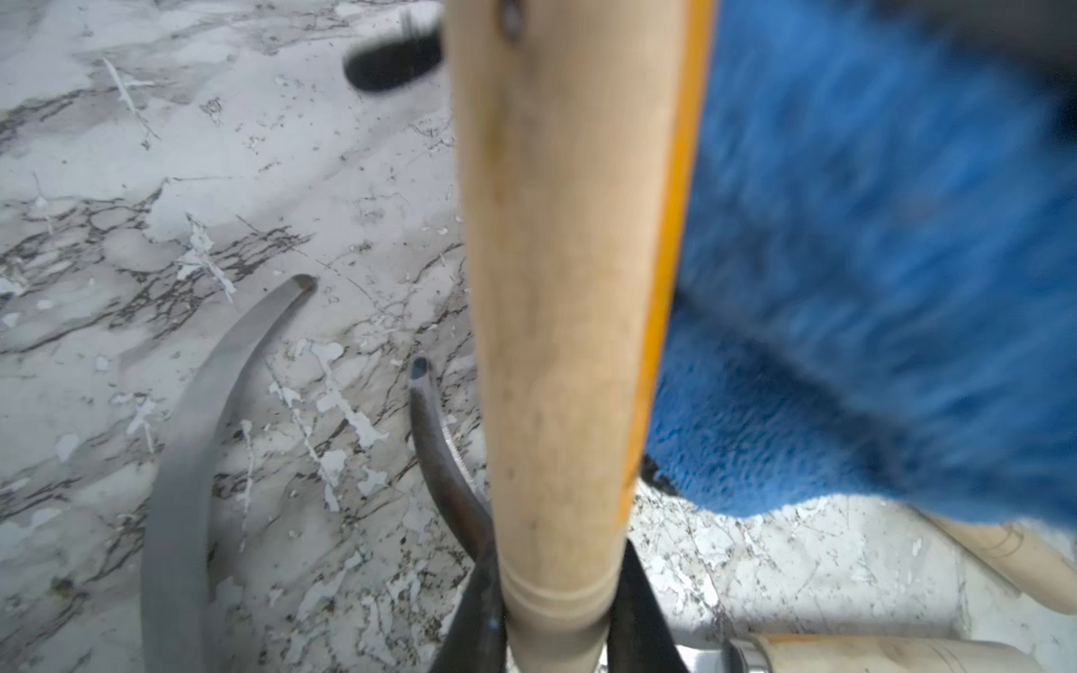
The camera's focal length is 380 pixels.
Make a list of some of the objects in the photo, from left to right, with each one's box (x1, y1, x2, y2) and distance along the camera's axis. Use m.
curved metal tool: [141, 275, 316, 673], 0.111 m
curved metal tool: [409, 357, 494, 560], 0.133 m

